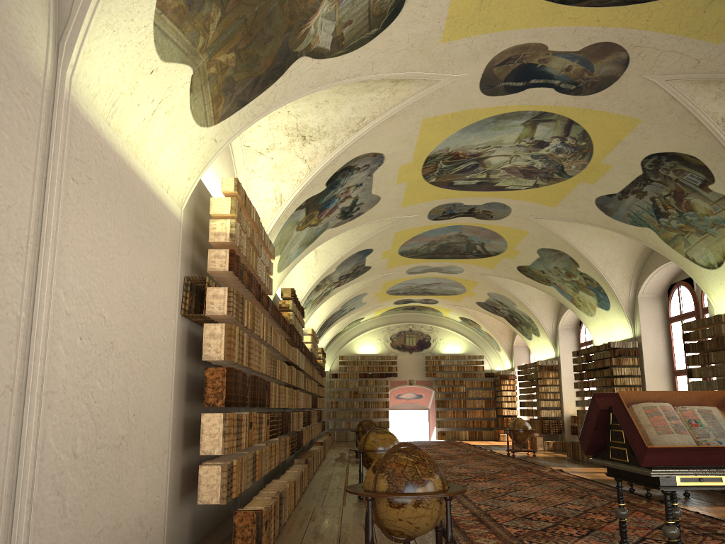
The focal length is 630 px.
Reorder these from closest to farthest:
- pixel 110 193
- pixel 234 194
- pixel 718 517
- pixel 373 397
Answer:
1. pixel 110 193
2. pixel 234 194
3. pixel 718 517
4. pixel 373 397

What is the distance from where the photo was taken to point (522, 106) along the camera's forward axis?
12088 mm

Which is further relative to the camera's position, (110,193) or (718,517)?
(718,517)

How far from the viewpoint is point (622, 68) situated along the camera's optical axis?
10591 mm

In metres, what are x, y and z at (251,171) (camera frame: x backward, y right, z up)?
(-11.71, -2.07, 2.10)

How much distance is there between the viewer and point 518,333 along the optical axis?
3139 cm

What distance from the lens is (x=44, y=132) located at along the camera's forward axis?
14.5 ft

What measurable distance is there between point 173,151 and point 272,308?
5.40 meters

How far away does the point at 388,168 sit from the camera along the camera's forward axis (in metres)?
13.8

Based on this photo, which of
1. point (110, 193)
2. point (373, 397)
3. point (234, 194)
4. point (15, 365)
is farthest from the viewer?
point (373, 397)

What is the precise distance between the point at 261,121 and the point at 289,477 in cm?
677

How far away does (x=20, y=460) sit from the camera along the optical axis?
158 inches

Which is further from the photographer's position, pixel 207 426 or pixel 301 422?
pixel 301 422

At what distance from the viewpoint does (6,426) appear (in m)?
3.91

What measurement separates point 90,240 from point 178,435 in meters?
3.56

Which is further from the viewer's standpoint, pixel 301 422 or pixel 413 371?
pixel 413 371

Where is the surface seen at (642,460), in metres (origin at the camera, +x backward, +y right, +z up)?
(-6.14, 2.74, -1.72)

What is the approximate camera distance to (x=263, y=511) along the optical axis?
25.0 ft

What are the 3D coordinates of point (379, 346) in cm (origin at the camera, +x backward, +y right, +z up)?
(-3737, 103, -366)

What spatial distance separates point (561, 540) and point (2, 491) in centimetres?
711

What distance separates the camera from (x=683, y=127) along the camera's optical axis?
11791 mm

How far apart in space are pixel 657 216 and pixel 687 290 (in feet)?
15.4

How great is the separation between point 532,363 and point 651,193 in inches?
604
